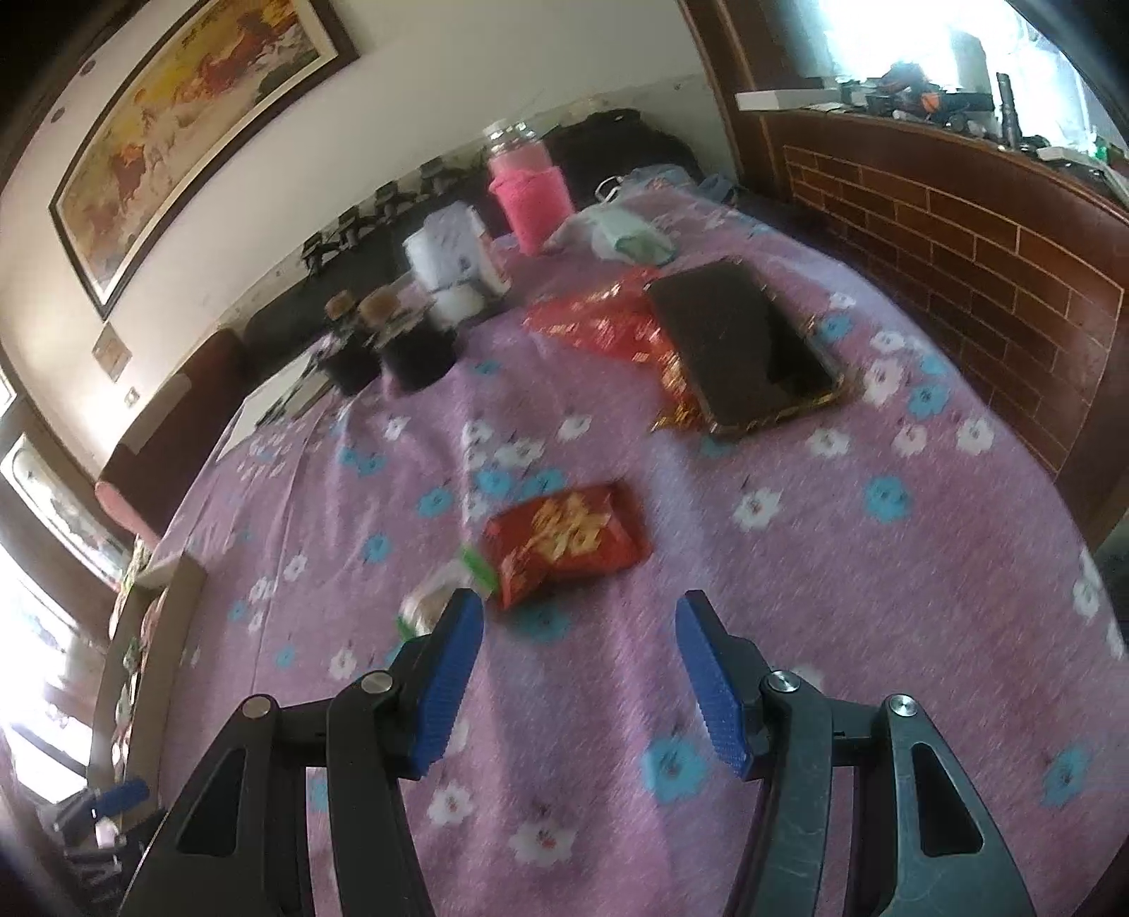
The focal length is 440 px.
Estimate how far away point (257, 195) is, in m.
1.096
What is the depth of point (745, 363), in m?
0.213
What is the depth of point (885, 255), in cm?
63.8
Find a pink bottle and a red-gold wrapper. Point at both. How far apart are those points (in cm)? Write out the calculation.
Pink bottle: at (530, 189), depth ≈ 40.7 cm
Red-gold wrapper: at (578, 533), depth ≈ 17.7 cm
Gap in the image plane ≈ 35.6 cm
Depth gap = 40.7 − 17.7 = 23.0 cm
Straight-line distance = √(gap in the image plane² + depth gap²) = √(35.6² + 23.0²) = 42.4 cm
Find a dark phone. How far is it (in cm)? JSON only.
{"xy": [750, 367], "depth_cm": 21.0}
